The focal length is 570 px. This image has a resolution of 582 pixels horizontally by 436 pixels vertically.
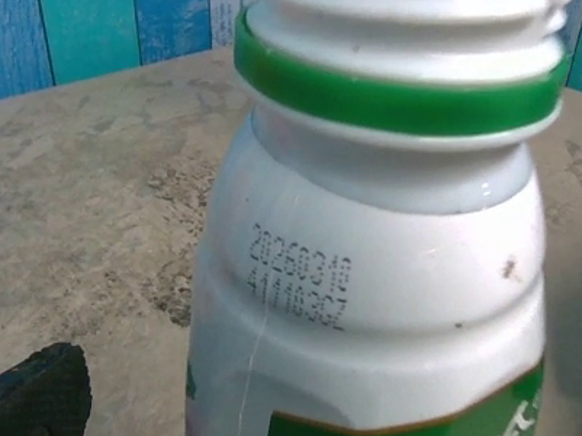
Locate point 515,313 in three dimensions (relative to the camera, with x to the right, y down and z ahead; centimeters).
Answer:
(2.8, 1.2, 6.9)

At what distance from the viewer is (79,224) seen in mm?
354

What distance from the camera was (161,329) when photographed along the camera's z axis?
0.285 metres

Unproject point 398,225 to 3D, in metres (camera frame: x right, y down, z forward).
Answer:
(0.012, 0.001, 0.060)

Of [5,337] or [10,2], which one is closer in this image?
[5,337]

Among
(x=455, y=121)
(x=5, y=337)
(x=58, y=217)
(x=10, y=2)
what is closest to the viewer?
(x=455, y=121)

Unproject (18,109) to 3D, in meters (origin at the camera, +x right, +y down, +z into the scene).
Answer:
(-0.227, -0.091, 0.486)

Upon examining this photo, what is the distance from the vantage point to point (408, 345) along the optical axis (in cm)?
6.4

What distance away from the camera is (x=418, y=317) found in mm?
62

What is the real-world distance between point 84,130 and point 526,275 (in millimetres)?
442

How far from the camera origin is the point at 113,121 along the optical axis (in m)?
0.477

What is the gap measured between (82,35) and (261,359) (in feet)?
1.810

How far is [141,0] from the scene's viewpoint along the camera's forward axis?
1.899 ft

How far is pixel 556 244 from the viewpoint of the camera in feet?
1.163

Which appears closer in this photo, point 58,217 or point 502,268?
point 502,268

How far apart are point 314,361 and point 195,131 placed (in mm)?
417

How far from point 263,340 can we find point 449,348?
22 millimetres

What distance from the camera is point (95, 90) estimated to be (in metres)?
0.528

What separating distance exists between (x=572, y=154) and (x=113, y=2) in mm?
455

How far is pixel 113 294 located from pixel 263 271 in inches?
10.06

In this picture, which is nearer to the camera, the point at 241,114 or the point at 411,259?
the point at 411,259

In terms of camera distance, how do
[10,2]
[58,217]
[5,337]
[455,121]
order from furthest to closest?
1. [10,2]
2. [58,217]
3. [5,337]
4. [455,121]

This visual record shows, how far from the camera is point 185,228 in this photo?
355 mm
